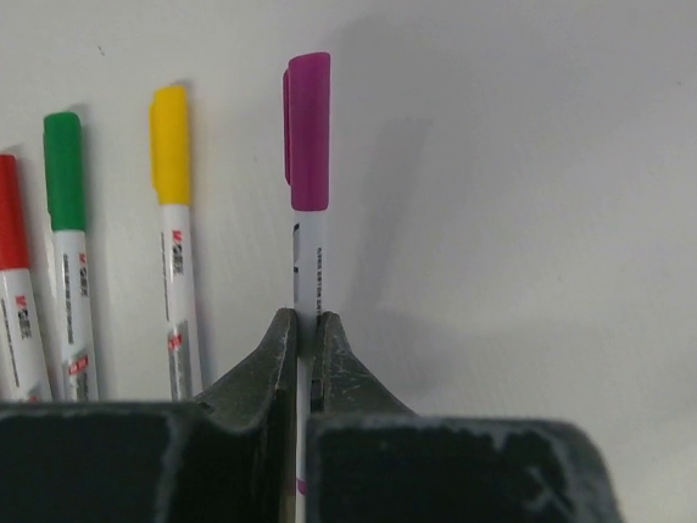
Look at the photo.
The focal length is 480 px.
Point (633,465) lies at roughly 6.9 inches from the camera.
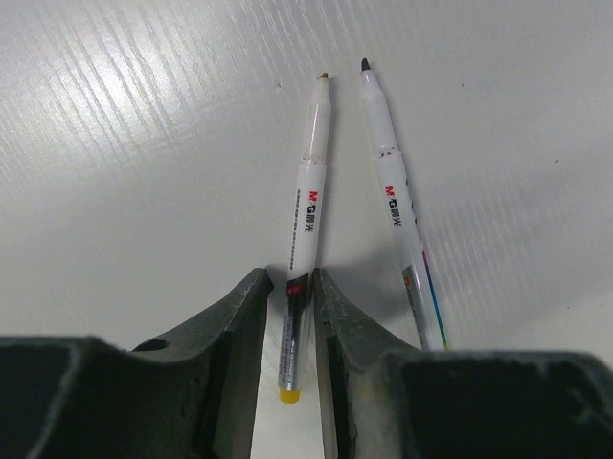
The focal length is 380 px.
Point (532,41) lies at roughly 4.9 inches from the camera.
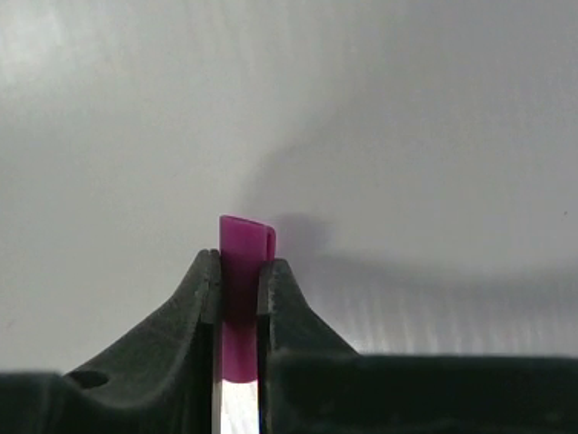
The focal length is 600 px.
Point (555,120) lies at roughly 5.7 inches from the camera.
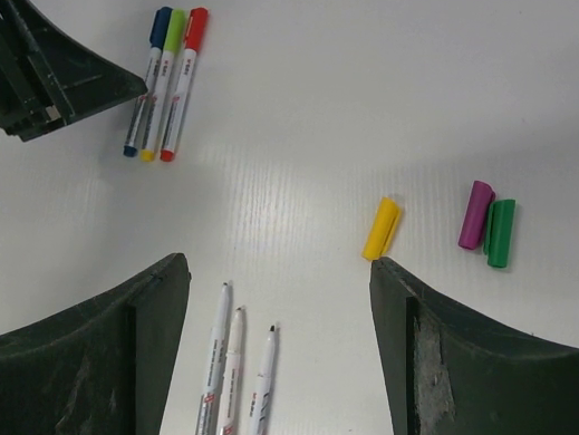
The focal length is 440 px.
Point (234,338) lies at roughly 12.0 inches from the camera.
